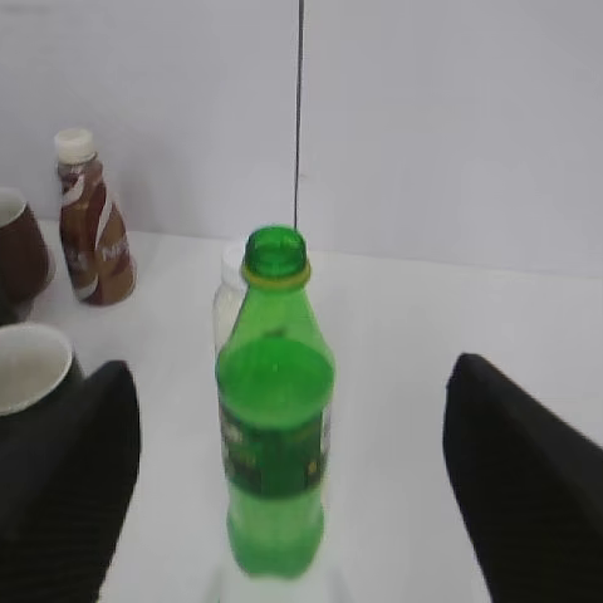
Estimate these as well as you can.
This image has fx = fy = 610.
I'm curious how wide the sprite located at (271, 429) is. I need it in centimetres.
5.4 cm
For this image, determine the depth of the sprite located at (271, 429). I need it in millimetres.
283 mm
